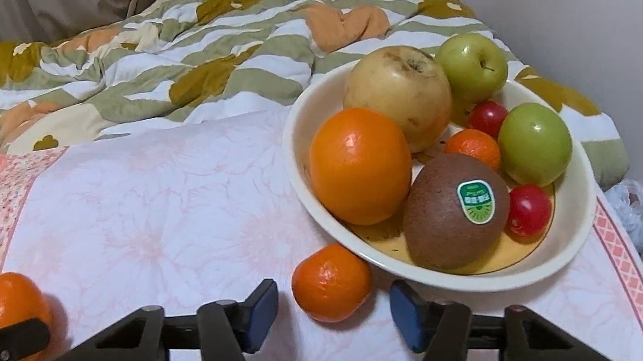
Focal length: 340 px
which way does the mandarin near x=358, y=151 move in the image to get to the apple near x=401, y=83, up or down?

Up

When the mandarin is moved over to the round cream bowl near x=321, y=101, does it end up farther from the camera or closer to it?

Farther

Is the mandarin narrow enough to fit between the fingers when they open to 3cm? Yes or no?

No

